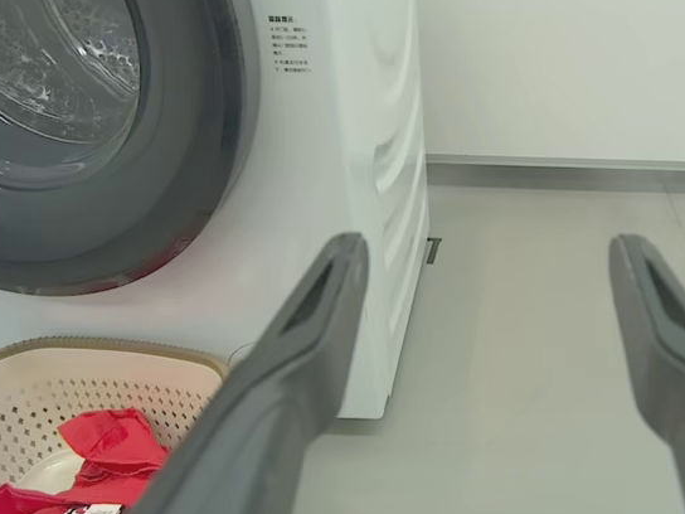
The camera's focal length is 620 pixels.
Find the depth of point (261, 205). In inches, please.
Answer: I'd estimate 23.0in.
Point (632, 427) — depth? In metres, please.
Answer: Somewhere near 0.668m.
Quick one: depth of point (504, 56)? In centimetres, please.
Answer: That's 109.1cm.
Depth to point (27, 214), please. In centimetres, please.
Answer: Roughly 63.5cm from the viewpoint.
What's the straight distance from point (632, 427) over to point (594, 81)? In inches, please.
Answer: approx 26.3in
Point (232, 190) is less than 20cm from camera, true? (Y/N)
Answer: N
